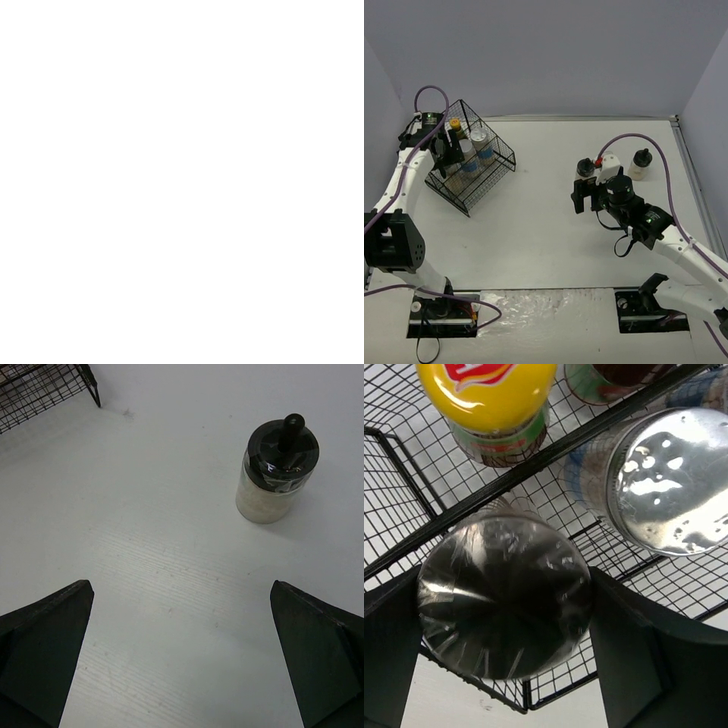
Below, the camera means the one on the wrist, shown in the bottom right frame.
### Work out how far the gripper fingertips are from the yellow-capped sauce bottle located at (486, 377). (in centimeters)
Estimated at 9.3 cm.

### Is the shiny plastic-wrapped lid located at (504, 594) less than 2 cm from where the fingers end?
no

